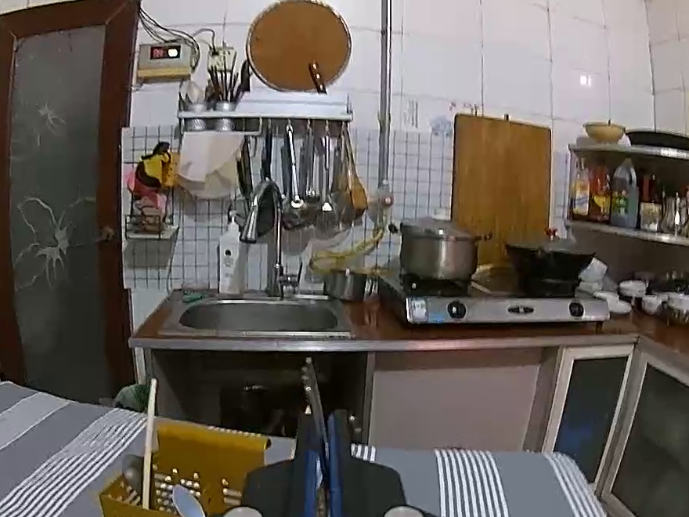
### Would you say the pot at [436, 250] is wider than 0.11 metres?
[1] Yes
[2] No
[1] Yes

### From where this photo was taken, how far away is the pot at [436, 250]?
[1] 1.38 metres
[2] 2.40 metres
[1] 1.38 metres

